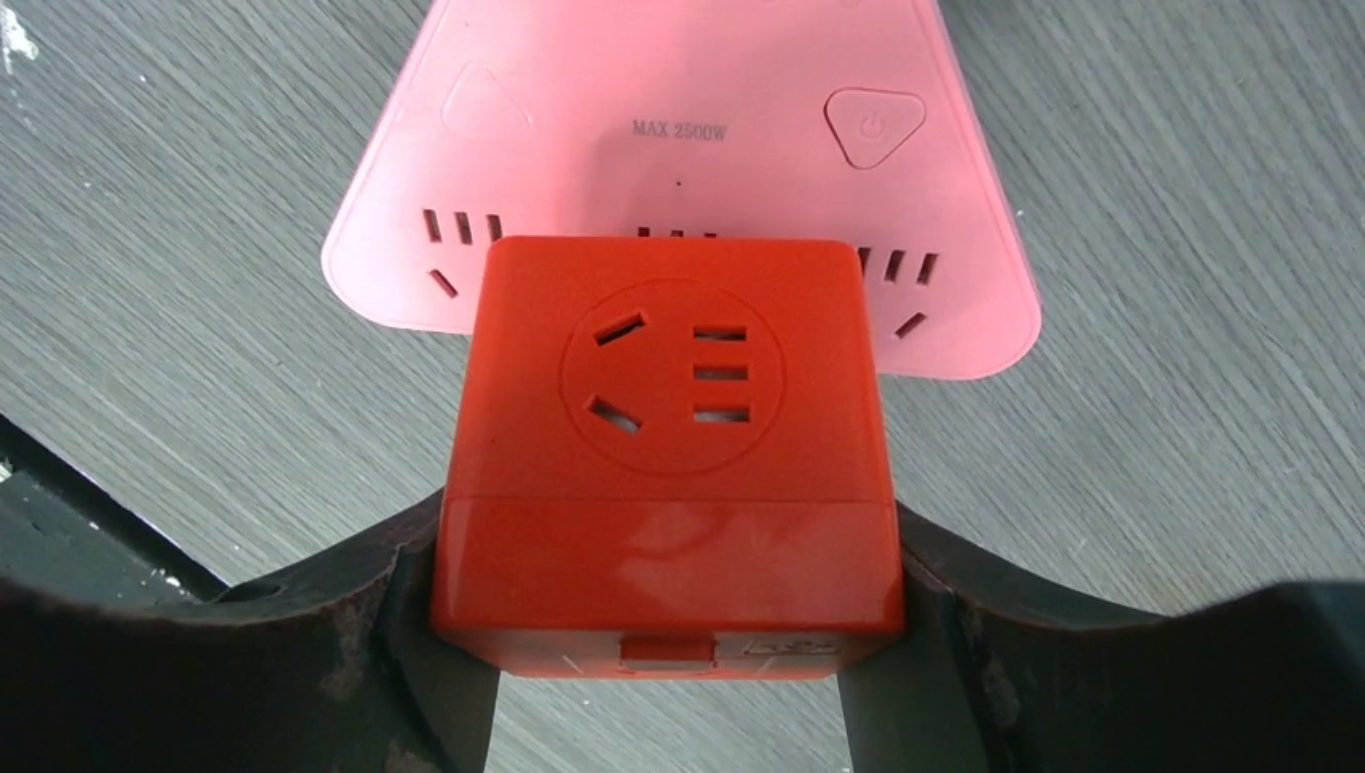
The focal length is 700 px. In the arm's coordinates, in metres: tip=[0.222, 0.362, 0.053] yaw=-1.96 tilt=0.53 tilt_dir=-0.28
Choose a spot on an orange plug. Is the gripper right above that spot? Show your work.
Orange plug: at (668, 467)
Where the gripper would land: (672, 467)
Gap right in the picture: about 0.004 m
Gap up in the picture: about 0.025 m
Picture right, in the arm's axes = (cos(yaw), sin(yaw)) = (cos(-1.96), sin(-1.96)) = (-0.379, -0.925)
Picture up, in the arm's axes = (-sin(yaw), cos(yaw)) = (0.925, -0.379)
Move = gap right * picture right + gap up * picture up = 0.004 * (-0.379, -0.925) + 0.025 * (0.925, -0.379) = (0.022, -0.013) m
Target = tip + move = (0.222, 0.362) + (0.022, -0.013) = (0.244, 0.349) m
Length of the move = sqrt(0.022^2 + (-0.013)^2) = 0.026 m
Lined up (within 0.02 m)? 0.026 >= 0.02, so no
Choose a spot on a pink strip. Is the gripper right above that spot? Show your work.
Pink strip: at (676, 145)
Where the gripper would land: (672, 467)
Gap right in the picture: about 0.001 m
Gap up in the picture: about 0.065 m
Picture right, in the arm's axes = (cos(yaw), sin(yaw)) = (cos(-1.96), sin(-1.96)) = (-0.379, -0.925)
Picture up, in the arm's axes = (-sin(yaw), cos(yaw)) = (0.925, -0.379)
Move = gap right * picture right + gap up * picture up = 0.001 * (-0.379, -0.925) + 0.065 * (0.925, -0.379) = (0.060, -0.026) m
Target = tip + move = (0.222, 0.362) + (0.060, -0.026) = (0.282, 0.336) m
Length of the move = sqrt(0.060^2 + (-0.026)^2) = 0.065 m
Lined up (within 0.02 m)? 0.065 >= 0.02, so no
